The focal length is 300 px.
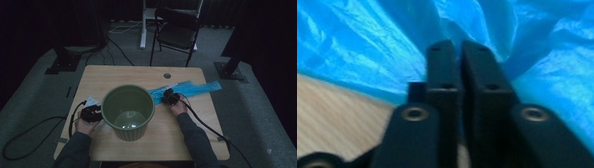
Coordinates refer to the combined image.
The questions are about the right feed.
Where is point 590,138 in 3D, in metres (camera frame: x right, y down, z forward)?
(0.045, 0.016, 0.098)

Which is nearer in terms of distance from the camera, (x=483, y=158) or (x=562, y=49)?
(x=483, y=158)

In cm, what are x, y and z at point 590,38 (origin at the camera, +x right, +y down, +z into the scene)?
(5.8, -1.8, 12.2)

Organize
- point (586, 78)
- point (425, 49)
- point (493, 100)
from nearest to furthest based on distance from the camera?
1. point (493, 100)
2. point (425, 49)
3. point (586, 78)

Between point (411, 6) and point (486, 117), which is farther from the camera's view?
point (411, 6)

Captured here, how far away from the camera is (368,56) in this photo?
0.114 m

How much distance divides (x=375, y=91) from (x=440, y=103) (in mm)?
42

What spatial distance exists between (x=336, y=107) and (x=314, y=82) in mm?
13

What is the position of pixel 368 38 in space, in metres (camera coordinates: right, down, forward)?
(-0.030, -0.018, 0.115)

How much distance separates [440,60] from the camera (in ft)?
0.291

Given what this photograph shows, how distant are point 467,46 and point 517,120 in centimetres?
3.2

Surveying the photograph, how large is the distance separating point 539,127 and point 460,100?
20 mm

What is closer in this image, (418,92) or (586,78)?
(418,92)

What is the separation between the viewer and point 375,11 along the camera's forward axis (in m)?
0.100

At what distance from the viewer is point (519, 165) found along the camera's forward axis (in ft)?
0.234

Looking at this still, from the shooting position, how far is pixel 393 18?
101mm

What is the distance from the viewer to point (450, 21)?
10.1 centimetres

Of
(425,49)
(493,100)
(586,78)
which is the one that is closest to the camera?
(493,100)

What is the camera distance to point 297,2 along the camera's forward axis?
0.109 metres

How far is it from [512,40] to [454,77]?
1.19 inches

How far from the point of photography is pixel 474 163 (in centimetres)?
8.3

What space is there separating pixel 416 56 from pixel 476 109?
0.029 meters

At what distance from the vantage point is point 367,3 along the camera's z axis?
10.1 cm
